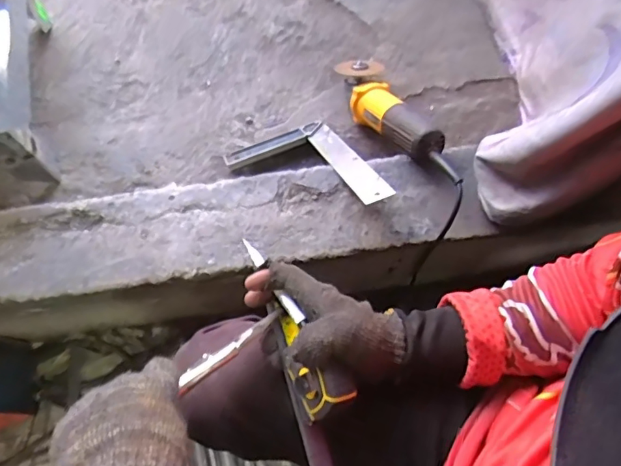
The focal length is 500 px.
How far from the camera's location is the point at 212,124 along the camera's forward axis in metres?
0.897

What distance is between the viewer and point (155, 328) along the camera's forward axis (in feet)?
3.377

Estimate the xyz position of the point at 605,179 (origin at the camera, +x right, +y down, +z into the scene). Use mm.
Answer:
(318, -58, 539)

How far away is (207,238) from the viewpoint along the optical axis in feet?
2.339

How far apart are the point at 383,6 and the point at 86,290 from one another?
736 millimetres

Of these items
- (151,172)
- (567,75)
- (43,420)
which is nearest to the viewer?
(567,75)

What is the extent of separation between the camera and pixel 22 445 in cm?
97.5

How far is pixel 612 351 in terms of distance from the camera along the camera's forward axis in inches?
6.99

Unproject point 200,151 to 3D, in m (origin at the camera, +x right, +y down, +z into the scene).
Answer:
(-0.196, -0.146, 0.878)

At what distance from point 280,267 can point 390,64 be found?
0.566 metres

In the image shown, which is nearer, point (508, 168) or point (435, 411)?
point (435, 411)

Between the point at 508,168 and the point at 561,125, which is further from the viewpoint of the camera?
the point at 508,168

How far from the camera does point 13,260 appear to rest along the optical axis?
27.92 inches

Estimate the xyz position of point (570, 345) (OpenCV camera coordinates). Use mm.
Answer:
(222, 96, 433)

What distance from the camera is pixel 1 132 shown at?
0.711 meters

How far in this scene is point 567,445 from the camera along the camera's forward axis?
0.546 feet

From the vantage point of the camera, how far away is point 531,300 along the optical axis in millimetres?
445

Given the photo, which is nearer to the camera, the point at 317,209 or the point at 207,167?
the point at 317,209

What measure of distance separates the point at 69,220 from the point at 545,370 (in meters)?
0.648

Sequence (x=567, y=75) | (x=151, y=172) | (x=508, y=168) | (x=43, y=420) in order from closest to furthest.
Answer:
1. (x=508, y=168)
2. (x=567, y=75)
3. (x=151, y=172)
4. (x=43, y=420)

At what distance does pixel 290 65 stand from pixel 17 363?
0.757m

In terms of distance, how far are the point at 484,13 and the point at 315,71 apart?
13.55 inches

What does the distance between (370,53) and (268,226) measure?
17.13 inches
